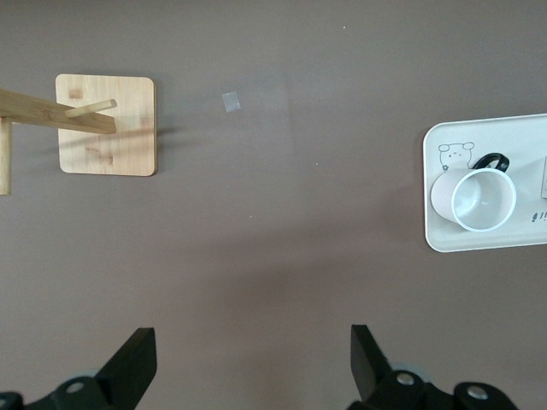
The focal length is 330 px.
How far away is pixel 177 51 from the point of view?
535 millimetres

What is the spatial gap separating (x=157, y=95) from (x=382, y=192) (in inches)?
16.17

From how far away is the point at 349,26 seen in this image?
0.527 meters

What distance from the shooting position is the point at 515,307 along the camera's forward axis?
0.592 metres

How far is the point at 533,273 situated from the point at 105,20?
0.846 meters

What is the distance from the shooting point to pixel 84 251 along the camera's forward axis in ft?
1.923

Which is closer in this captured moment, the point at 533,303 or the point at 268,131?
the point at 268,131

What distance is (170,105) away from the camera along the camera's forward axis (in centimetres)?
54.7

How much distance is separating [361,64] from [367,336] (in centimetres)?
50.1

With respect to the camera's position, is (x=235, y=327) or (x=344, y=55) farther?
(x=235, y=327)

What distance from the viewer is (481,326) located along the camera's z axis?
0.598 meters

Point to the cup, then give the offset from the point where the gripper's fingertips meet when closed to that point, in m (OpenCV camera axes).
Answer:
(483, 201), offset (0.363, -0.075, 0.396)

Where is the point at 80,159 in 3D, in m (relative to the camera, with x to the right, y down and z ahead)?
(-0.330, -0.084, 0.556)

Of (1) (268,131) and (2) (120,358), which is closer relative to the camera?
(2) (120,358)

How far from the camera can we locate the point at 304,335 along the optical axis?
0.604 meters

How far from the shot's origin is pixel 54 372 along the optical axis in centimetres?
62.1

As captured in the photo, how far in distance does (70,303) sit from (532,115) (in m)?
0.864

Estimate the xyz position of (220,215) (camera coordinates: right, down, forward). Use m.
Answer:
(-0.096, 0.012, 0.574)
